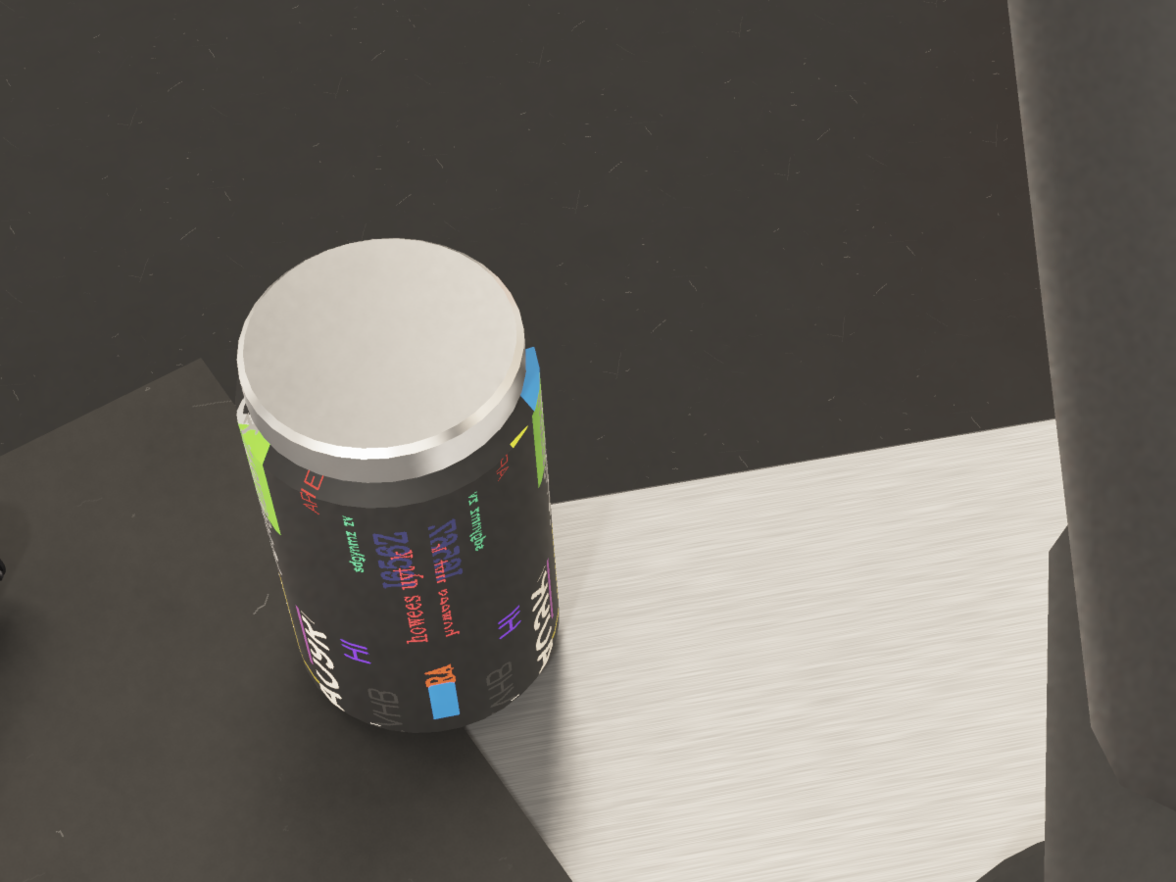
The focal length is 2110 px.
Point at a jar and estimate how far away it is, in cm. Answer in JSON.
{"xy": [403, 480], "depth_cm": 58.5}
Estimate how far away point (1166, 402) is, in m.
0.318
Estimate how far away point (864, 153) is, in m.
2.155
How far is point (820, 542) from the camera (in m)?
0.735
